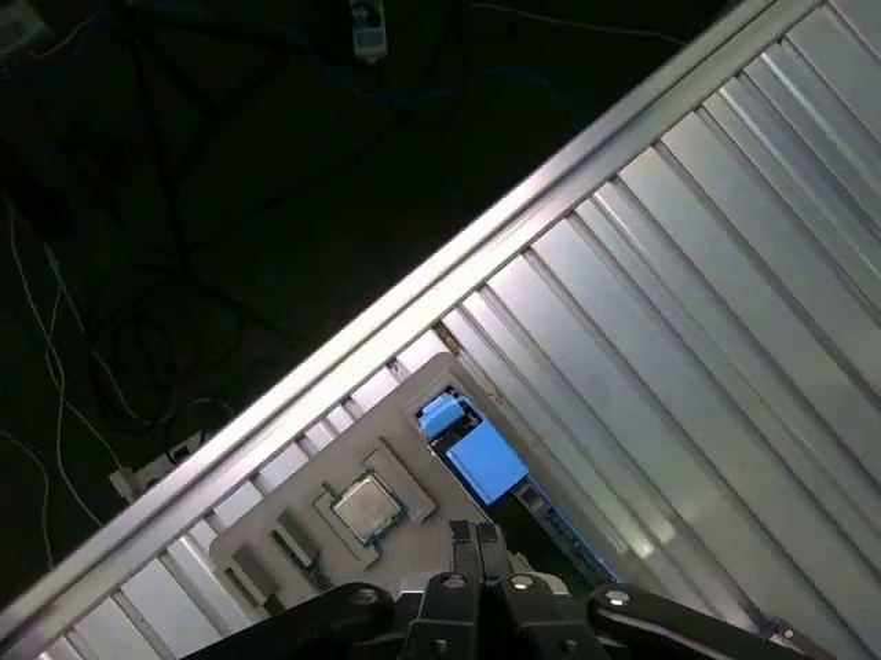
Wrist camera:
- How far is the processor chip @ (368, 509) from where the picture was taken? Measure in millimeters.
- It's roughly 345 millimeters from the lens.
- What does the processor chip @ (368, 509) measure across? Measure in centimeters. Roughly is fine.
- Something like 3 centimeters.
